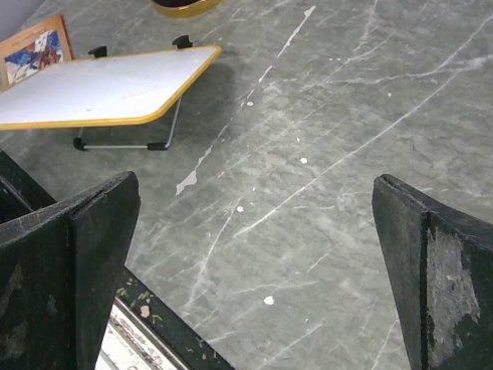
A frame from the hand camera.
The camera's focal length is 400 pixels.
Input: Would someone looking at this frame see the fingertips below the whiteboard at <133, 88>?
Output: Yep.
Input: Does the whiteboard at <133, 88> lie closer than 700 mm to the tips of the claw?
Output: Yep.
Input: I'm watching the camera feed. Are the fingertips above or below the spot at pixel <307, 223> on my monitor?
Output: Above.
